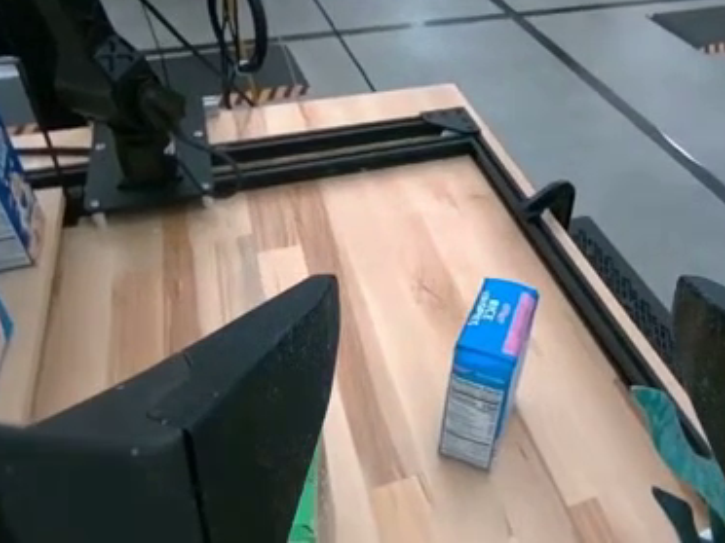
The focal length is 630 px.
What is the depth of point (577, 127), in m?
2.444
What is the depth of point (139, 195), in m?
0.642
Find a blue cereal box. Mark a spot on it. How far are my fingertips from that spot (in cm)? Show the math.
Where the fingertips would meet: pixel (511, 301), depth ≈ 10.9 cm
Blue cereal box: pixel (492, 347), depth ≈ 39.1 cm
Ahead = object depth - fingertip depth = 39.1 - 10.9 = 28.2 cm
Right of the fingertips ≈ 1.5 cm
Down from the fingertips ≈ 7.6 cm
Distance = sqrt(ahead^2 + right^2 + down^2) = sqrt(28.2^2 + 1.5^2 + 7.6^2) = 29.2 cm
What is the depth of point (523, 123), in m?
2.435
